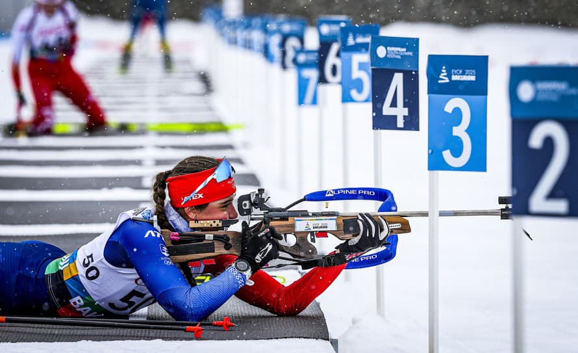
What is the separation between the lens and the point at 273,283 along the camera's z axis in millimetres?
8445

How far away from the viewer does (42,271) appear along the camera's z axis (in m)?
8.03

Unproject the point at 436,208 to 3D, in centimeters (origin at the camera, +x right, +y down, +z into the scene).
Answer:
(74, 16, 804)

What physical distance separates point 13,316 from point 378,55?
8.20 ft

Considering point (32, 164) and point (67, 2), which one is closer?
point (32, 164)

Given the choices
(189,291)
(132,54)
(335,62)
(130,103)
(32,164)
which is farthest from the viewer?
(132,54)

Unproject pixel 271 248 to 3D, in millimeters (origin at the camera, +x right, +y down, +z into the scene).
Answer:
(-79, 333, 7410)

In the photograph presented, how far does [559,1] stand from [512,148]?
36505mm

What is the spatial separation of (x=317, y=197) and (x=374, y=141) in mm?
1709

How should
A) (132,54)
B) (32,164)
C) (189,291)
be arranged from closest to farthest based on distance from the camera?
(189,291) → (32,164) → (132,54)

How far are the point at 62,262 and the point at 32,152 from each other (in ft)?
46.4

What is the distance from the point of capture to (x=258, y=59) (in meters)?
29.9

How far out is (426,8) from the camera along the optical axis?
1791 inches

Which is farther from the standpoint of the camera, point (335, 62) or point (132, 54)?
point (132, 54)

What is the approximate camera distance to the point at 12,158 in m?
21.1

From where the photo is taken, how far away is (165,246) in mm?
7449

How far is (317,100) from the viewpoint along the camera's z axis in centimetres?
1623

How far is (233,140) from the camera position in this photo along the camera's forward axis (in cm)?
2428

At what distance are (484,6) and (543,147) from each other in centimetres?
4045

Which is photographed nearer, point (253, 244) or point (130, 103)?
point (253, 244)

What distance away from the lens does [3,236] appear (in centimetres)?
1336

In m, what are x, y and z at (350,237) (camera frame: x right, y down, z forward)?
(0.29, 0.29, 7.61)

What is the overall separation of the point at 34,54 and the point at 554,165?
18.7 metres
